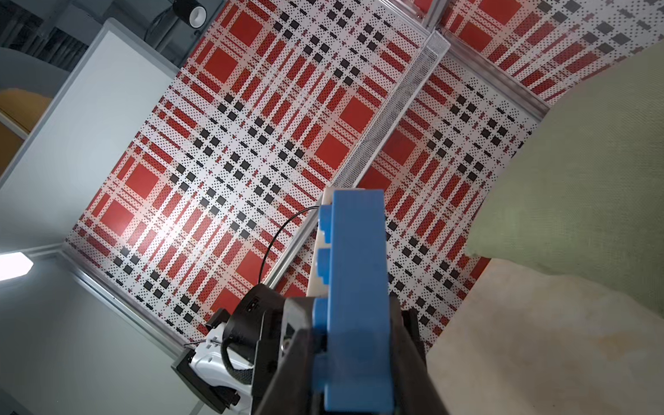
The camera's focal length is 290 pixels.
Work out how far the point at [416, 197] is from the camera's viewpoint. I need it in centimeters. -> Approximately 76.9 cm.
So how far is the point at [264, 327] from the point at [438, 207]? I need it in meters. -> I get 0.629 m.
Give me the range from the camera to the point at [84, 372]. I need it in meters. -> Estimated at 0.877 m.
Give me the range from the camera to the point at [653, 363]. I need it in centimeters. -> It's about 30.9 cm away.
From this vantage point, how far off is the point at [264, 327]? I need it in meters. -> It's 0.252 m away.
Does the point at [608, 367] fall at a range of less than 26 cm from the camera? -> Nope.
